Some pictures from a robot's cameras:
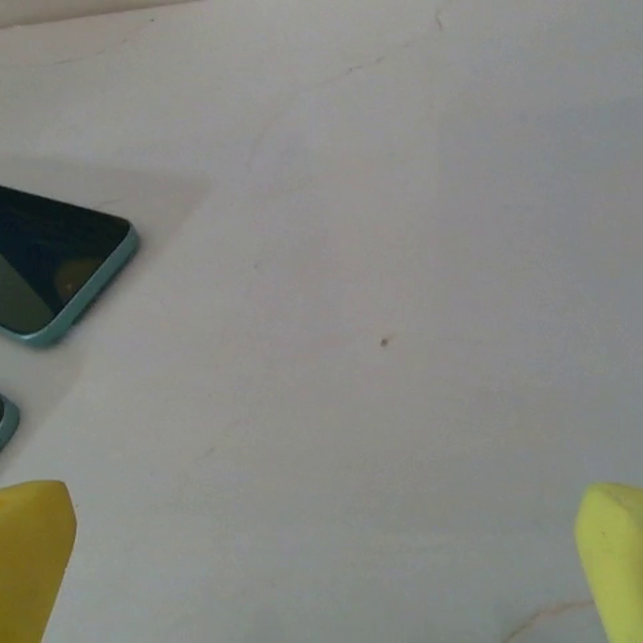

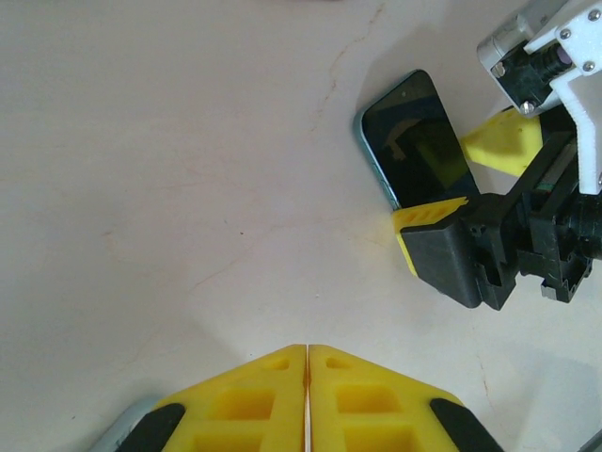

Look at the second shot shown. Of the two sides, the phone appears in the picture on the right.
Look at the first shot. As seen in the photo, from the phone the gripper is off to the right.
